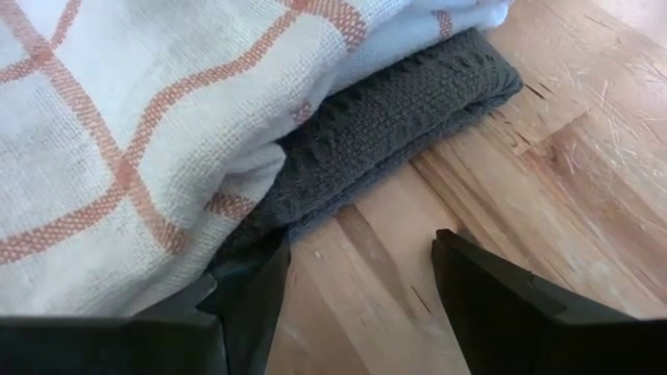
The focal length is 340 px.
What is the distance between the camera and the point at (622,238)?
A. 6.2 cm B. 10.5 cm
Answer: B.
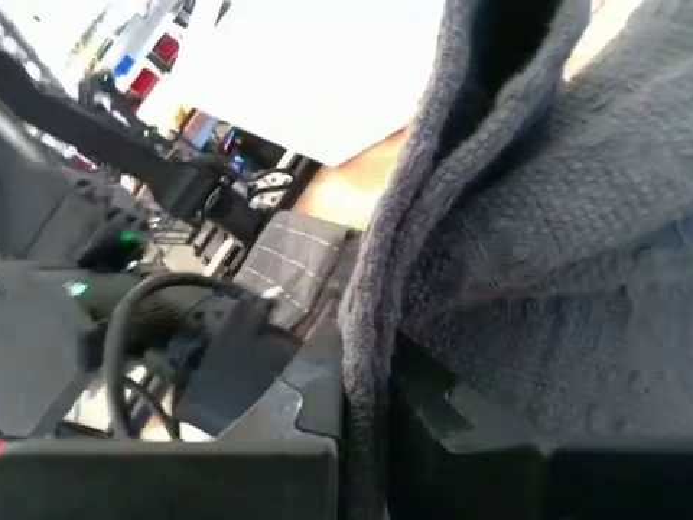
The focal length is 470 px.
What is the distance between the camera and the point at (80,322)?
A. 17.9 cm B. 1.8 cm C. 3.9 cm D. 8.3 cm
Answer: A.
